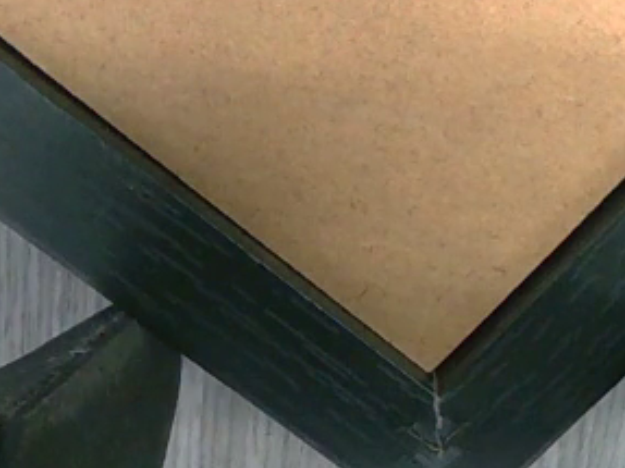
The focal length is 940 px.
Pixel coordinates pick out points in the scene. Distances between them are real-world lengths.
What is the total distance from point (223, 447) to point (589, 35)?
0.300ft

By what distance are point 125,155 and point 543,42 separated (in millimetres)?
55

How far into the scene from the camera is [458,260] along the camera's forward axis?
0.416ft

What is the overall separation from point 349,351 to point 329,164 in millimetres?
26

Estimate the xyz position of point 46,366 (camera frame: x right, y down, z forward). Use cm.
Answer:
(-3.0, 1.5, 11.1)

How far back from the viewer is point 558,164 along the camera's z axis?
12.1 cm

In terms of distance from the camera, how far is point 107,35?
0.394 ft

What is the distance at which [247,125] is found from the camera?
12.3 centimetres

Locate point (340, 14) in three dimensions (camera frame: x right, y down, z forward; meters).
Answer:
(0.004, -0.027, 0.117)

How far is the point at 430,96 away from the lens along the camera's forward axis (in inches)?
4.70

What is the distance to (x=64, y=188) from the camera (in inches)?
4.90

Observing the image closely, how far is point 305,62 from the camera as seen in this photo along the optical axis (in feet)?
0.391

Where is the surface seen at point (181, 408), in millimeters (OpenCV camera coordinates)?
(-21, 29, 160)

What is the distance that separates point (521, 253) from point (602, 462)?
5.2 cm

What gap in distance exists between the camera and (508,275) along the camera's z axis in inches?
5.00

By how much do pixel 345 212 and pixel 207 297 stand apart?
22 mm

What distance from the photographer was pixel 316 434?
0.134 meters

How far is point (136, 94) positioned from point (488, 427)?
0.215ft
